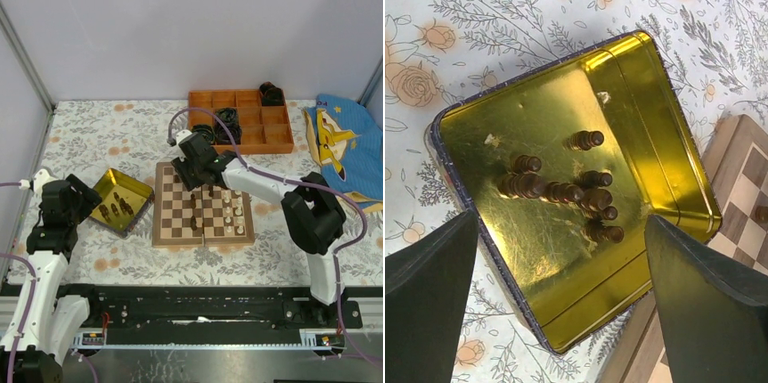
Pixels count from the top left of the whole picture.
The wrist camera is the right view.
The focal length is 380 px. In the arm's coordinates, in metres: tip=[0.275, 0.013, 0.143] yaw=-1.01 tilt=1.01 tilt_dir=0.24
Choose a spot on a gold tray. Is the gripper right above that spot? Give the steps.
Gold tray: at (652, 133)
Spot straight below the gripper: (480, 210)
Error right in the image ≈ 0.133 m
Error up in the image ≈ 0.061 m
Image right, in the arm's axes = (cos(yaw), sin(yaw)) = (cos(-1.01), sin(-1.01)) = (0.532, -0.847)
Image up, in the arm's axes = (-sin(yaw), cos(yaw)) = (0.847, 0.532)
Move = error right × image right + error up × image up = 0.133 × (0.532, -0.847) + 0.061 × (0.847, 0.532) = (0.122, -0.080) m
Target = tip + move = (0.275, 0.013) + (0.122, -0.080) = (0.397, -0.067) m
Distance to move = √(0.122² + (-0.080)²) = 0.146 m
Lined up (within 0.02 m)? 0.146 ≥ 0.02, so no
